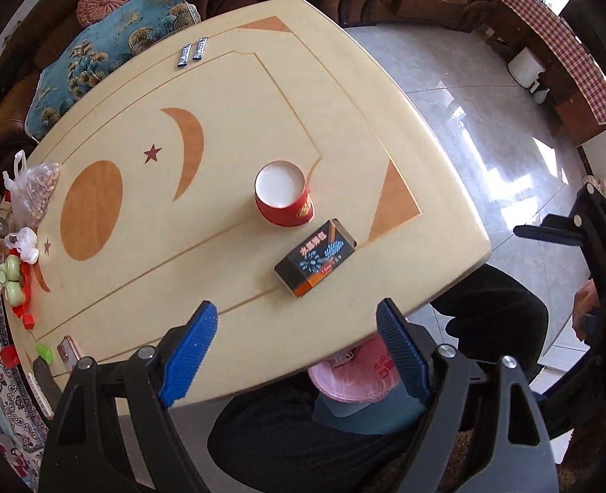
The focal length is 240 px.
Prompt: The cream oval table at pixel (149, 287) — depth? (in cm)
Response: 31.1 centimetres

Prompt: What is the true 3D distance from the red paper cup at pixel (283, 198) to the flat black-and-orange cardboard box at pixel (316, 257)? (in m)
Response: 0.089 metres

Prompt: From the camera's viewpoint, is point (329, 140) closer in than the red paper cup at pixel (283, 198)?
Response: no

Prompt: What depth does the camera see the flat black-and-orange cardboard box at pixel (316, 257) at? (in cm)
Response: 29.4 centimetres

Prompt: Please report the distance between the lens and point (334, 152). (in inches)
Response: 13.3 inches

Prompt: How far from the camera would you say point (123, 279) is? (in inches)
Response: 12.2 inches

